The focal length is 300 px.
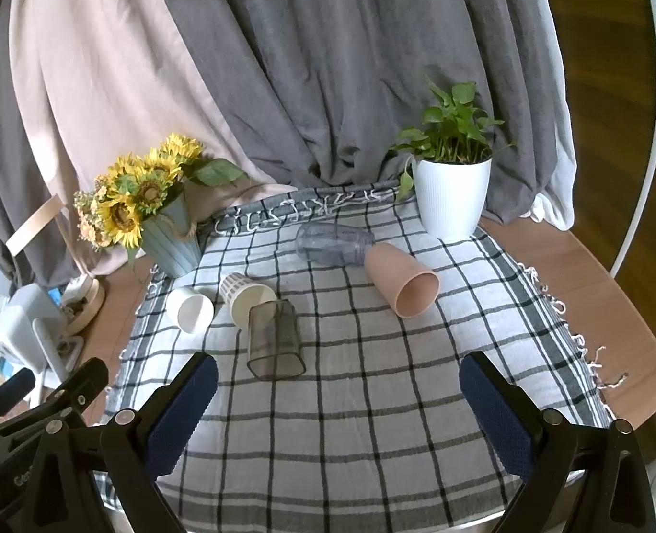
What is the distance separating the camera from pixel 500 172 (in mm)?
476

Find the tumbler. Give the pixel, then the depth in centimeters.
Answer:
(275, 340), 33.1 centimeters

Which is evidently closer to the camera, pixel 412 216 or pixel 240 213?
pixel 412 216

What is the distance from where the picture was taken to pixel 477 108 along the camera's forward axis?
411 millimetres

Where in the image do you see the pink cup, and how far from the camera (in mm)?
(401, 279), 351 mm

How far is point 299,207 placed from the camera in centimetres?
62.3

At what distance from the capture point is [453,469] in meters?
0.22

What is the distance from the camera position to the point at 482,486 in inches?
7.82

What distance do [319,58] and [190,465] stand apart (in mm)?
664

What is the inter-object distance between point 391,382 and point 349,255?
0.22 meters

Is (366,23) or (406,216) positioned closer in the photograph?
(366,23)

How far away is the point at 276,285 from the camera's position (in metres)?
0.49

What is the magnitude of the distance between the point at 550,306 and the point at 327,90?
1.718 feet

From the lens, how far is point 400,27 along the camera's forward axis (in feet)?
1.26

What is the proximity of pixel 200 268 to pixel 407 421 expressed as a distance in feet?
1.57

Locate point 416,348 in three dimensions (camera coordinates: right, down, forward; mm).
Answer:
(109, 102, 345)

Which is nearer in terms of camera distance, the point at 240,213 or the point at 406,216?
the point at 406,216

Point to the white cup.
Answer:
(189,309)

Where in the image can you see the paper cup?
(246, 297)

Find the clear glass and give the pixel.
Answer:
(334, 243)

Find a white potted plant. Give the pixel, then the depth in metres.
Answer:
(452,194), 0.420 metres

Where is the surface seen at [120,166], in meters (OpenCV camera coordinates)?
(-0.384, -0.184, 0.421)

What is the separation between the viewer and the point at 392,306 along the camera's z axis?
366mm
